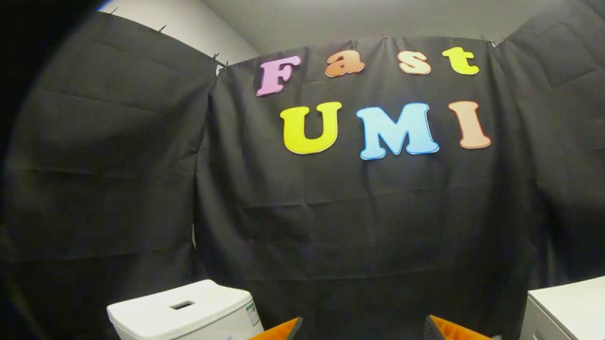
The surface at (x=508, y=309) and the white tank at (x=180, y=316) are 1337 millimetres apart.
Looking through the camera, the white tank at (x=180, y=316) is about 365 millimetres away.
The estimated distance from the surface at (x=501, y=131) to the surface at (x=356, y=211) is 848 millimetres.
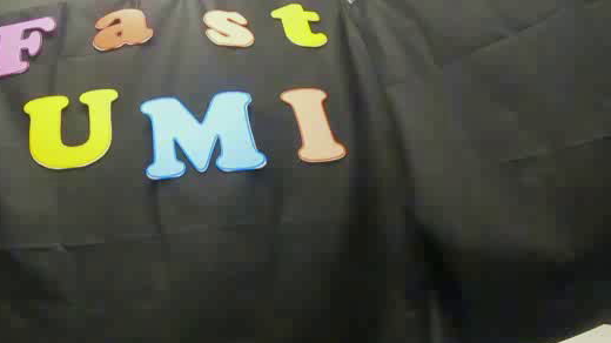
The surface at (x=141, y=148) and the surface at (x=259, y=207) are 401 millimetres apart.
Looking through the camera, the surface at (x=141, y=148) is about 1065 millimetres away.
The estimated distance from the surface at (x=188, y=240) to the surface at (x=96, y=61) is 778 millimetres.
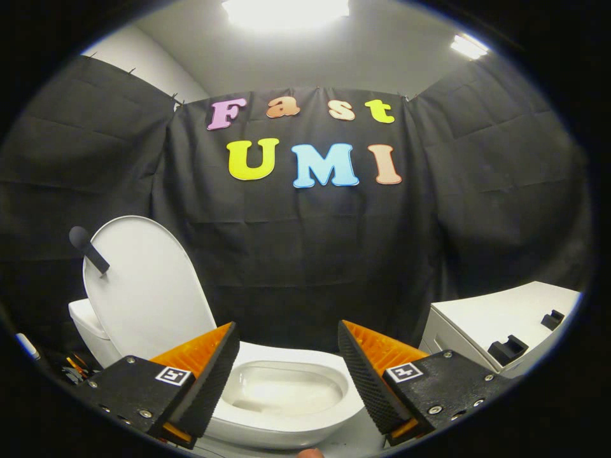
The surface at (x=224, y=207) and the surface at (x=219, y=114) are 789 millimetres apart.
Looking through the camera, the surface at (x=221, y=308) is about 995 millimetres away.
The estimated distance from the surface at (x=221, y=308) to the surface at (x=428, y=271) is 1165 millimetres.
